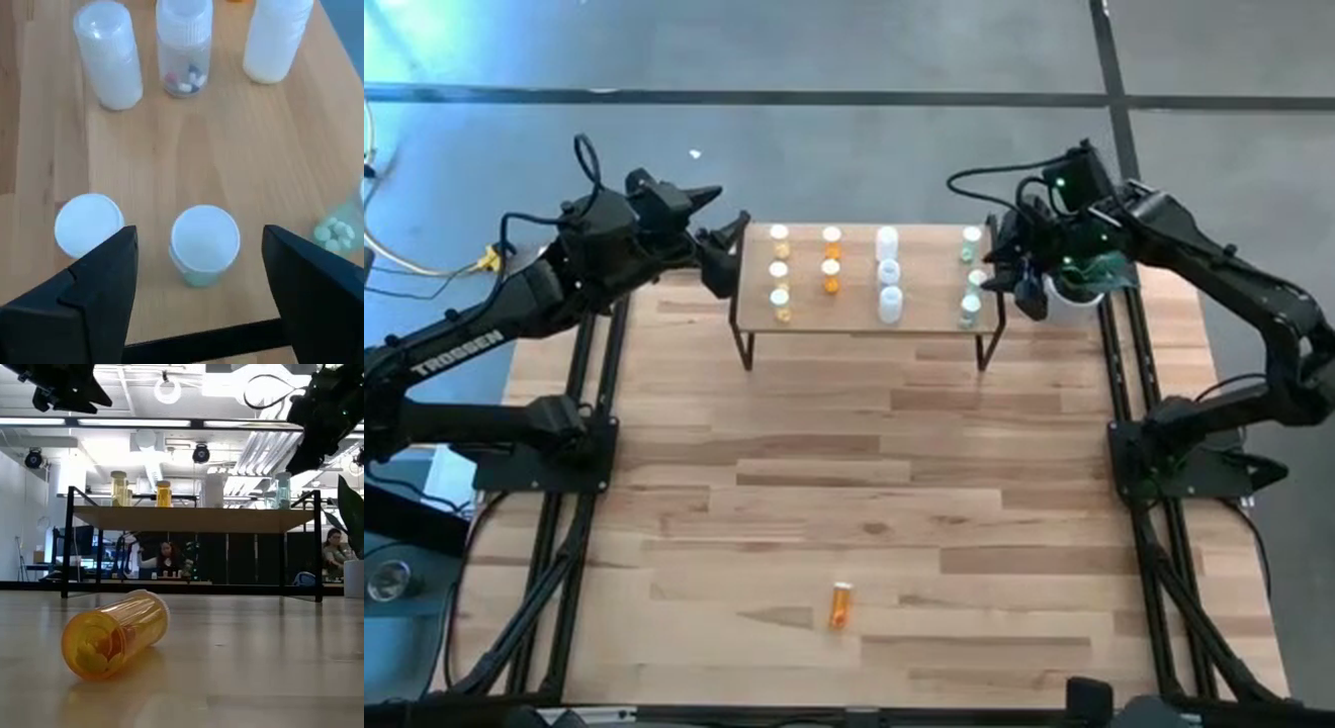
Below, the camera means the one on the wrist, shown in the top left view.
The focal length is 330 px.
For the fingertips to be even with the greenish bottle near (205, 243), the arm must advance 1.1 cm.
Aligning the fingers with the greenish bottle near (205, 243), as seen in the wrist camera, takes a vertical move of 0.8 cm down.
